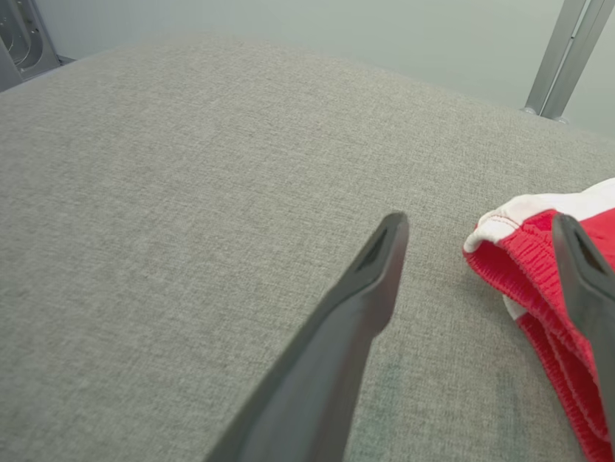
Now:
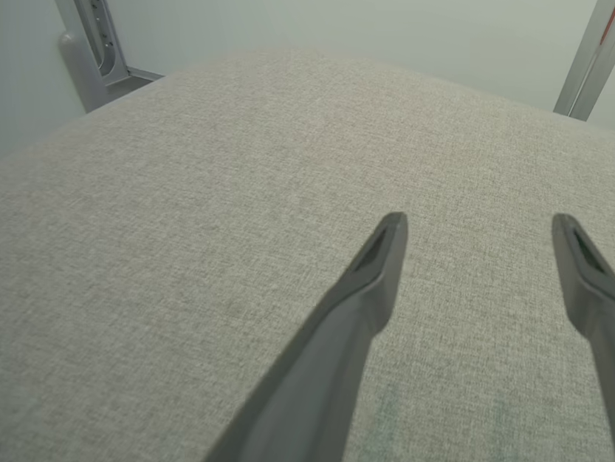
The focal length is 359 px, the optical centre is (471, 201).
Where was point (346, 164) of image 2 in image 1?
[228, 189]
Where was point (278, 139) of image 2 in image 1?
[144, 156]
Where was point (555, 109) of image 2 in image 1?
[527, 102]
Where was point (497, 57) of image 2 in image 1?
[462, 44]
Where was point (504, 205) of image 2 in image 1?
[435, 241]
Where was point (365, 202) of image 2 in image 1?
[242, 244]
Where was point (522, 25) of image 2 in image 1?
[489, 9]
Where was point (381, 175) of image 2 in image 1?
[272, 204]
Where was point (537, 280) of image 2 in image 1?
[466, 352]
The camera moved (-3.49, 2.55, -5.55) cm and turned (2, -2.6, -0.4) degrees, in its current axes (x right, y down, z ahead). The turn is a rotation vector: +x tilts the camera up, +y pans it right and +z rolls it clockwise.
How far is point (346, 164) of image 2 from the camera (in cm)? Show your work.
Same point in image 1: (228, 189)
Lens distortion: small
With the camera's turn undone = (228, 189) rotated by (-2, 2.6, 0.4) degrees = (251, 200)
Disparity in x = 251 - 346 = -95 px
Pixels from centre = 251 - 471 = -220 px
Depth = (focal length × move right - pixels from centre × move ahead) / disparity = (359 × (-3.49) - (-220) × (-5.55)) / (-95) = (-1252.91 - 1221) / (-95) = -2473.91 / (-95) = 26.0 cm
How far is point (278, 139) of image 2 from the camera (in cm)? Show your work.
Same point in image 1: (144, 156)
Lens distortion: too large to triangulate
Depth by eye ≈ 25.8 cm
